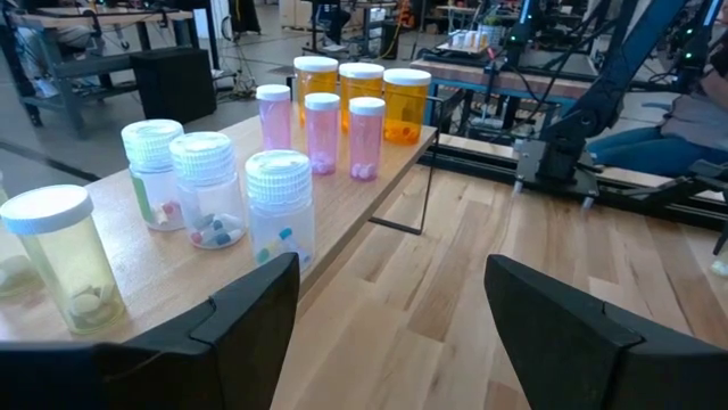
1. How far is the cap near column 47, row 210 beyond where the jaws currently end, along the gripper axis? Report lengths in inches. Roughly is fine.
approximately 1 inch
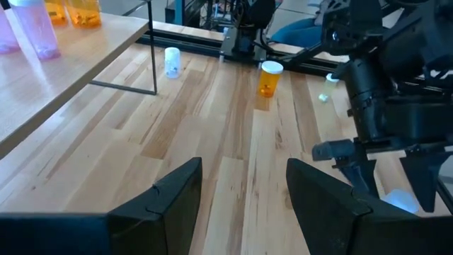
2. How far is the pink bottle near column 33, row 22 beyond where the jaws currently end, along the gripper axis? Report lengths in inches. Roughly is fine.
approximately 6 inches
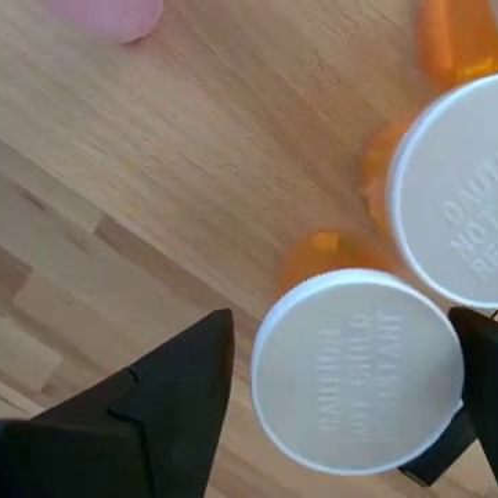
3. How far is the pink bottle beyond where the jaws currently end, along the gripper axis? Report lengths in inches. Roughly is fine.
approximately 2 inches
